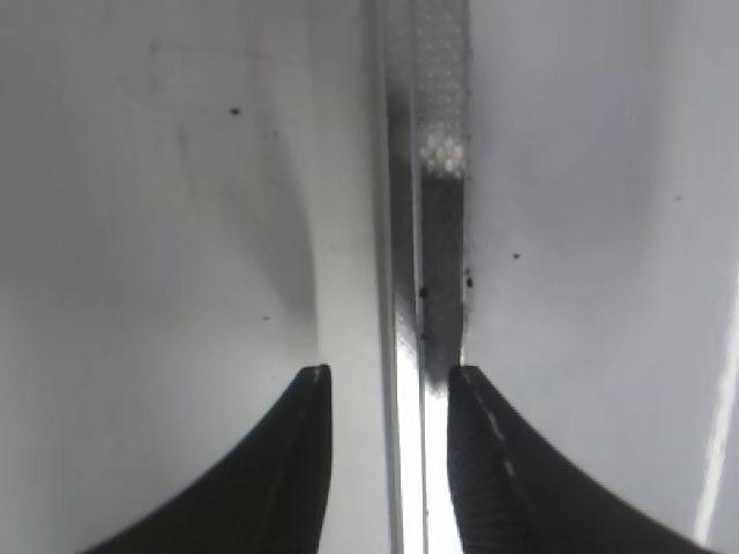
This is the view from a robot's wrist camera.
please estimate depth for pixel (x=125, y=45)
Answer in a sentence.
Its depth is about 11.0 cm.
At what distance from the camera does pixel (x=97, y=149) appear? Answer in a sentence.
I'd say 11.7 cm.
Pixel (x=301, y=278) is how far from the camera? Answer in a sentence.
I'd estimate 12.8 cm.
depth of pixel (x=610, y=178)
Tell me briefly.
About 12.1 cm.
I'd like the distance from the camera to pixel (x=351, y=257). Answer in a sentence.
That's 12.6 cm.
